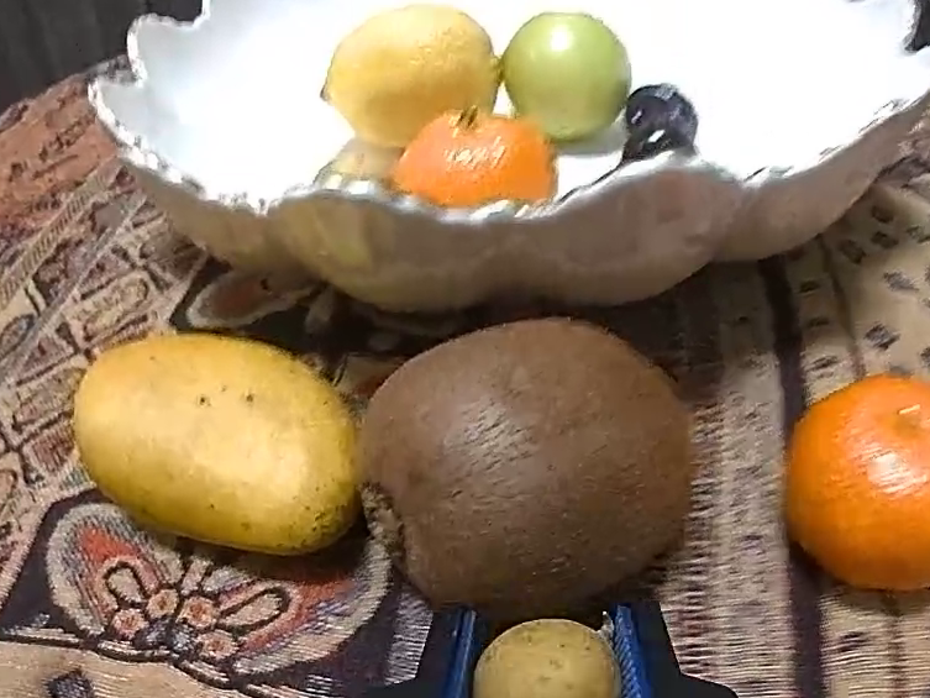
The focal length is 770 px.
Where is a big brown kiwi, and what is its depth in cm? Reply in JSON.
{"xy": [530, 466], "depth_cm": 12.3}
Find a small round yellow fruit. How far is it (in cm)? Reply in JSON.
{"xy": [546, 688], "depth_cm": 10.2}
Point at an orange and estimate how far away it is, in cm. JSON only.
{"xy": [892, 478], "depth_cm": 13.1}
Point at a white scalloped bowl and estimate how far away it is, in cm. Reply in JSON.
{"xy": [781, 192], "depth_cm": 15.9}
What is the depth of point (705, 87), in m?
0.289
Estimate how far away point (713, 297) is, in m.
0.215
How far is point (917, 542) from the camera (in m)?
0.129
